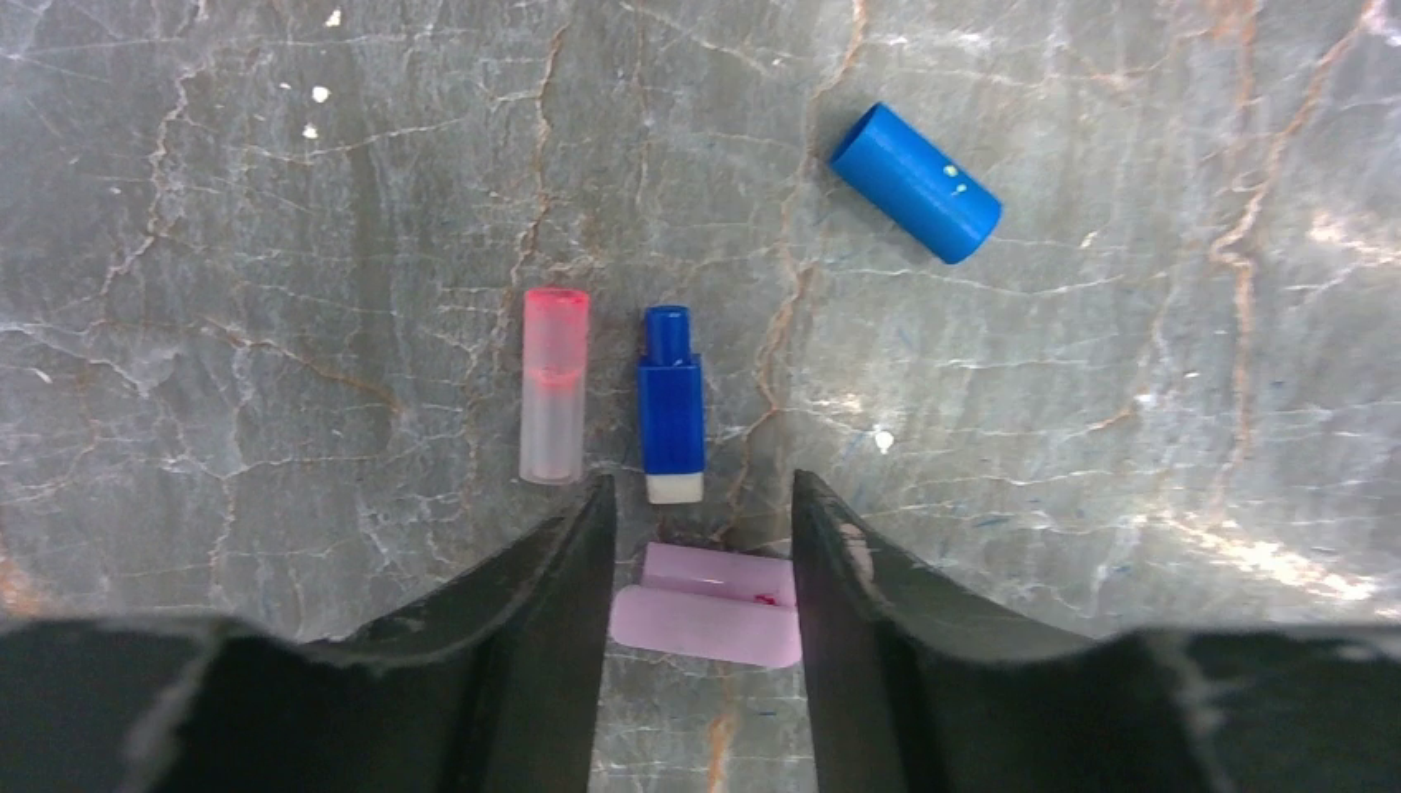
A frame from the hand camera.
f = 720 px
Ignore everything else; how wide is the pink cap at (557, 306)? [centimeters] Reply in plain English.
Around 1.2 cm, I'd say.

Grasp planning: width of the dark blue cap at (907, 177)? [centimeters] Reply in plain English.
1.4 cm or so.

What is the longest dimension of the dark blue cap at (907, 177)? [centimeters] Reply in plain English.
Estimated 3.2 cm.

